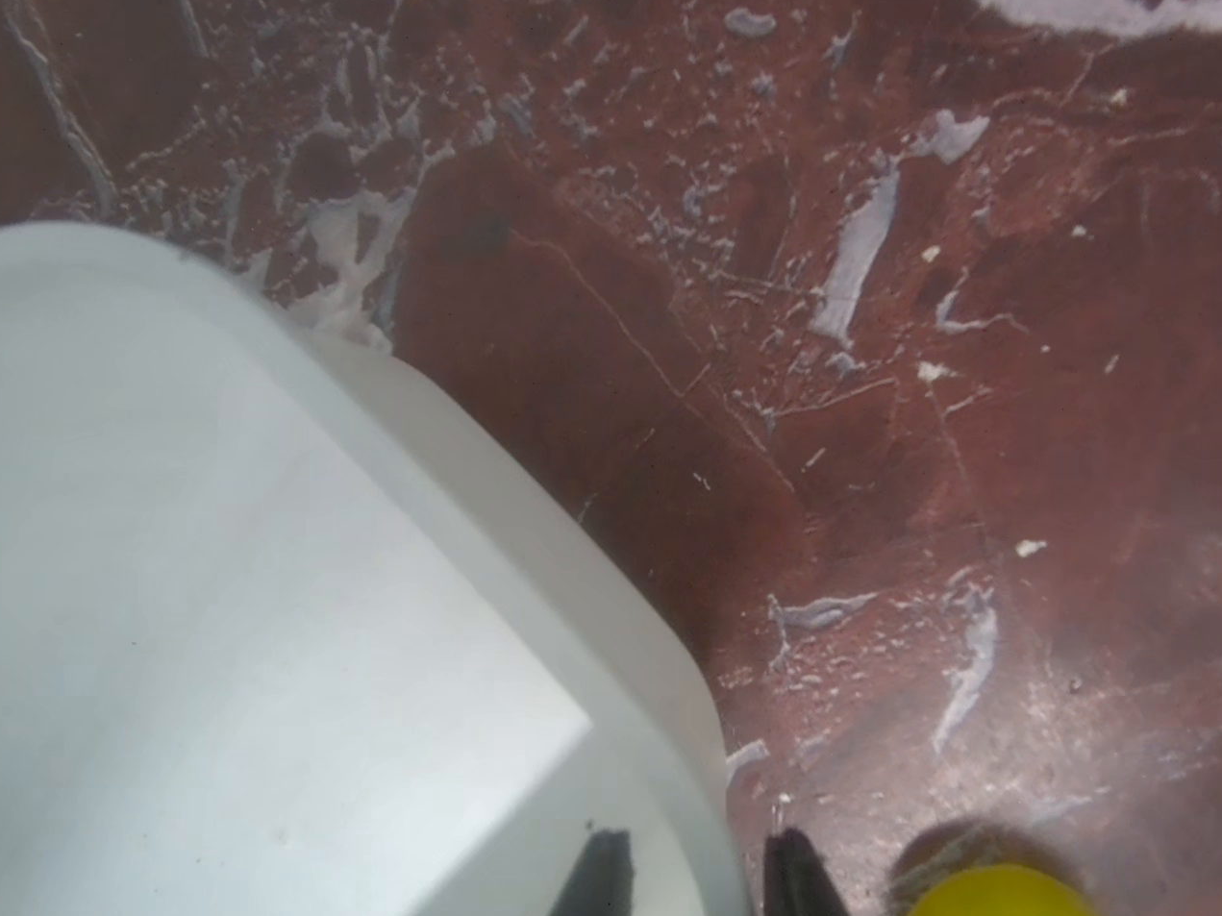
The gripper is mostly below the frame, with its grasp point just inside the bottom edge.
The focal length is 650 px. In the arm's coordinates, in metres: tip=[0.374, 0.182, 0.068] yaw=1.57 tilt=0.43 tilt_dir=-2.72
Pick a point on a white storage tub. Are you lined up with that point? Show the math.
White storage tub: at (232, 689)
Where the gripper would land: (741, 714)
Offset right in the picture ~ -0.126 m
Offset up in the picture ~ 0.000 m
Picture right, in the arm's axes = (cos(yaw), sin(yaw)) = (cos(1.57), sin(1.57)) = (0.001, 1.000)
Picture up, in the arm's axes = (-sin(yaw), cos(yaw)) = (-1.000, 0.001)
Move = offset right * picture right + offset up * picture up = -0.126 * (0.001, 1.000) + 0.000 * (-1.000, 0.001) = (0.000, -0.126) m
Goal = tip + move = (0.374, 0.182) + (0.000, -0.126) = (0.374, 0.056) m
Distance to move = sqrt(0.000**2 + (-0.126)**2) = 0.126 m
Lined up (within 0.02 m)? 0.126 >= 0.02, so no
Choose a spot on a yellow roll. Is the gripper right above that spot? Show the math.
Yellow roll: at (1001, 914)
Where the gripper would land: (741, 714)
Offset right in the picture ~ 0.055 m
Offset up in the picture ~ -0.031 m
Picture right, in the arm's axes = (cos(yaw), sin(yaw)) = (cos(1.57), sin(1.57)) = (0.001, 1.000)
Picture up, in the arm's axes = (-sin(yaw), cos(yaw)) = (-1.000, 0.001)
Move = offset right * picture right + offset up * picture up = 0.055 * (0.001, 1.000) + (-0.031) * (-1.000, 0.001) = (0.031, 0.055) m
Goal = tip + move = (0.374, 0.182) + (0.031, 0.055) = (0.405, 0.237) m
Distance to move = sqrt(0.031**2 + 0.055**2) = 0.063 m
Lined up (within 0.02 m)? 0.063 >= 0.02, so no
